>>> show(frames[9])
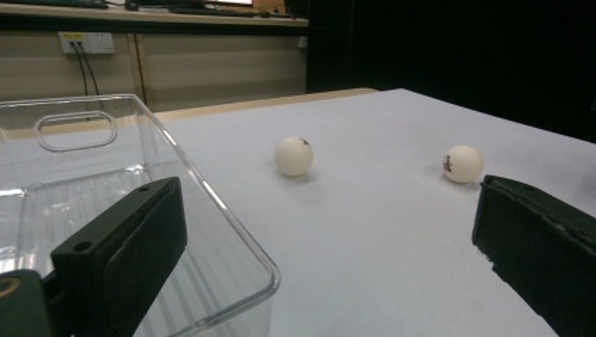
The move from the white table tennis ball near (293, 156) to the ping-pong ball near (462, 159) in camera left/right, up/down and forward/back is 174 mm to the right, 2 mm down and 18 mm forward.
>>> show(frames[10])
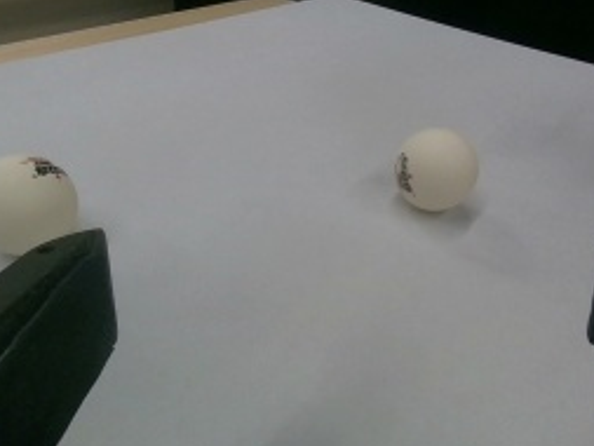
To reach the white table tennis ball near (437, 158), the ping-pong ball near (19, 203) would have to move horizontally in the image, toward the right.
